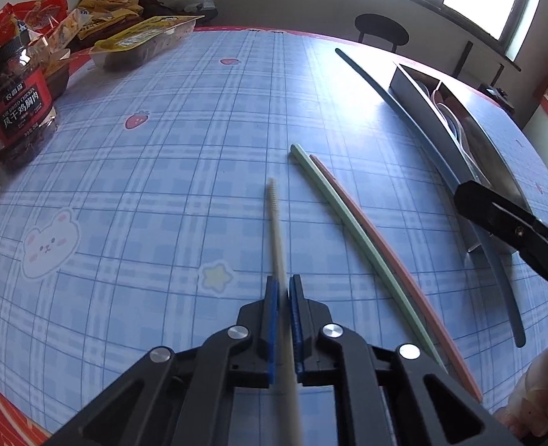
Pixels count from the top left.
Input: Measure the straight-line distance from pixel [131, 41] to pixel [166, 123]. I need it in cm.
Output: Approx. 19.9 centimetres
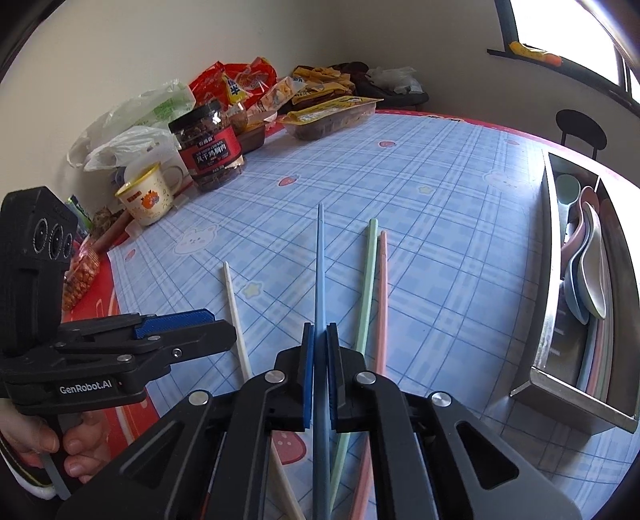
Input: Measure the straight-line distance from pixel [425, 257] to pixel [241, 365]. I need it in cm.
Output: Approx. 15.0 centimetres
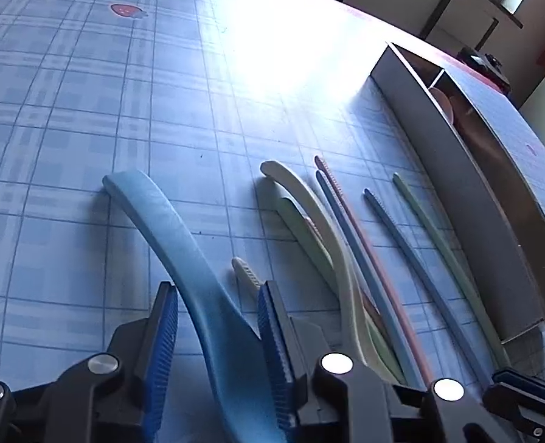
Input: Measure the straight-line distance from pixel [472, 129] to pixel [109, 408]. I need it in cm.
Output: Approx. 36.3 centimetres
